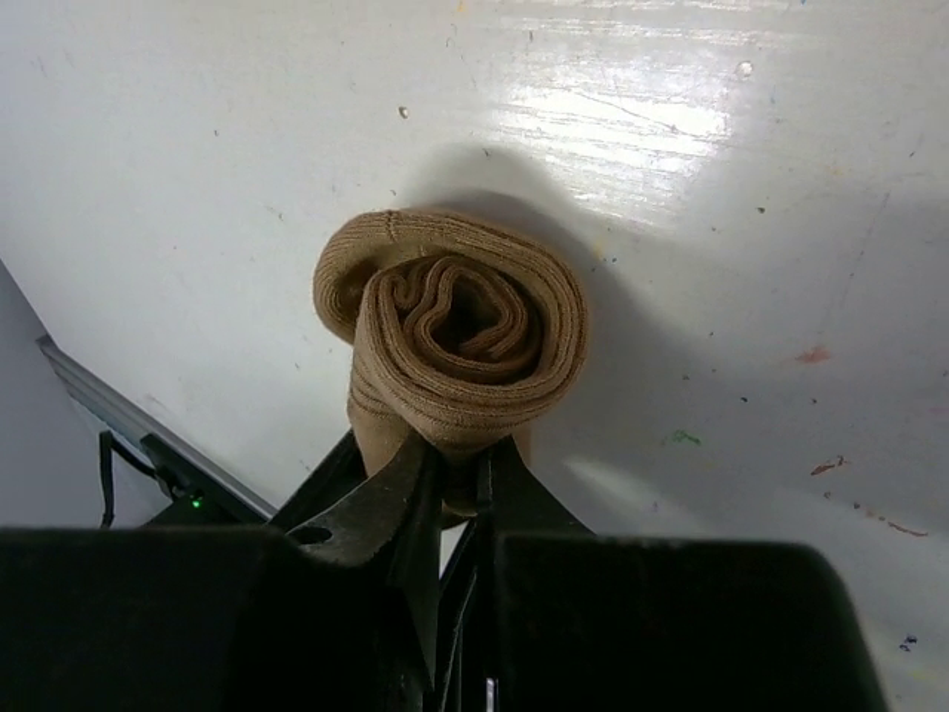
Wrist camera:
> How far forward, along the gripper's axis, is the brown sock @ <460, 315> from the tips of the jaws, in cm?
It's 1.4cm.
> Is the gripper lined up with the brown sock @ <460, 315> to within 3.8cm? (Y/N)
Y
